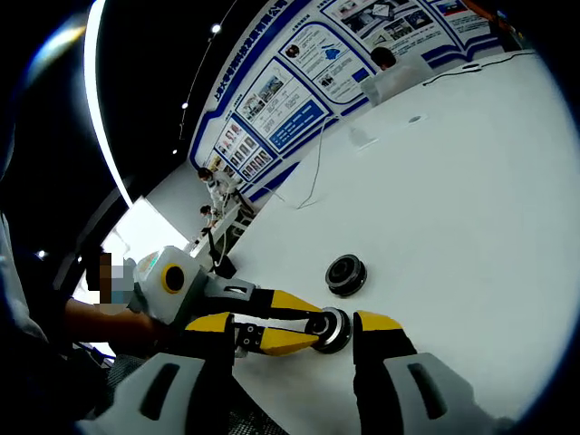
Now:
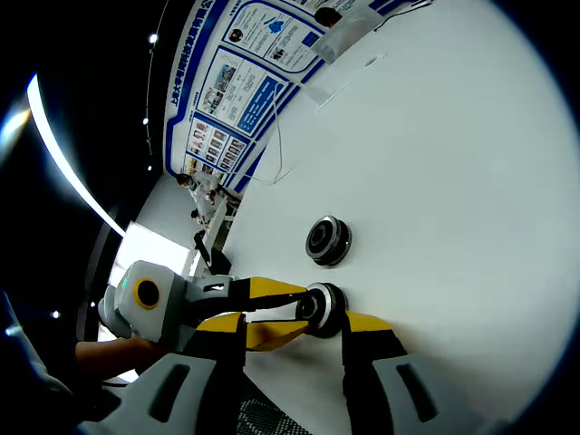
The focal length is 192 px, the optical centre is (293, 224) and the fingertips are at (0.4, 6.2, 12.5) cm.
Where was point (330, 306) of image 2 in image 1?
[339, 328]
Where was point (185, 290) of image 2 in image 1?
[205, 285]
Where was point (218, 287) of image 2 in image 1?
[240, 290]
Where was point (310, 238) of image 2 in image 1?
[331, 269]
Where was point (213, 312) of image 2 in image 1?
[221, 310]
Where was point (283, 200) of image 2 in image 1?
[306, 227]
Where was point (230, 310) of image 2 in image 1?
[244, 313]
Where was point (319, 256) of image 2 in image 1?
[336, 286]
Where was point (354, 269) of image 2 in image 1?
[365, 303]
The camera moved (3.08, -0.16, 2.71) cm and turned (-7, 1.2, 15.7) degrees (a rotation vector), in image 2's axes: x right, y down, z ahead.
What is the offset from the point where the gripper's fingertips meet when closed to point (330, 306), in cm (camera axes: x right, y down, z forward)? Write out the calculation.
Match in image 1: (339, 328)
Lens distortion: too large to triangulate
Depth ≈ 12.1 cm
Right of the camera ≈ 2.5 cm
Down from the camera ≈ 5.6 cm
From the fingertips = (right, down, depth) - fingertips = (2.5, 5.6, 12.1) - (0.4, 6.2, 12.5) = (2.1, -0.6, -0.4) cm
Is that point where the fingertips would close? maybe
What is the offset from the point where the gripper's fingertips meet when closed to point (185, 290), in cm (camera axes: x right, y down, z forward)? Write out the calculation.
Match in image 1: (205, 285)
Lens distortion: too large to triangulate
Depth ≈ 16.5 cm
Right of the camera ≈ -11.1 cm
Down from the camera ≈ 6.7 cm
From the fingertips = (right, down, depth) - fingertips = (-11.1, 6.7, 16.5) - (0.4, 6.2, 12.5) = (-11.5, 0.5, 4.0) cm
Is that point where the fingertips would close? no
